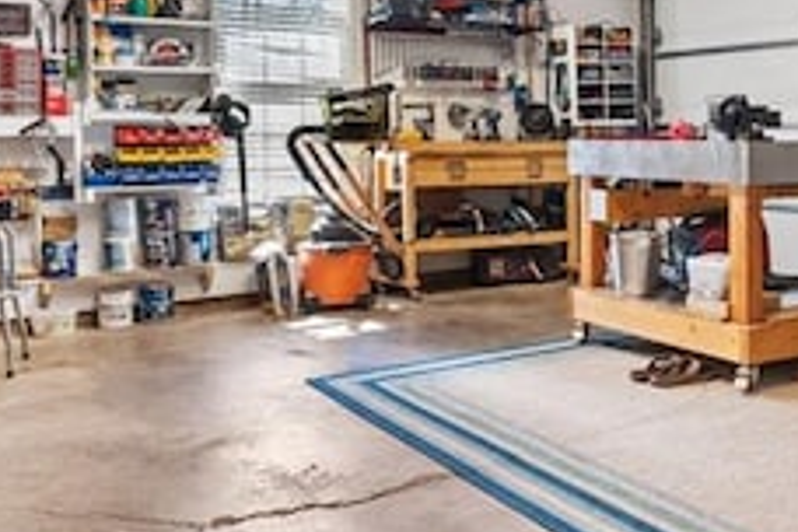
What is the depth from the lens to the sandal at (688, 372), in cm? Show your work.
Edge pixels: (648, 381), (726, 369)
Real size across the line of sight: about 32.9 cm
Apparent size = sqrt((726 - 648)^2 + (381 - 369)^2) = 79 px
Focal length: about 940 px
Distance = focal length * real size / apparent size = 940 * 32.9 / 79 = 391.5 cm
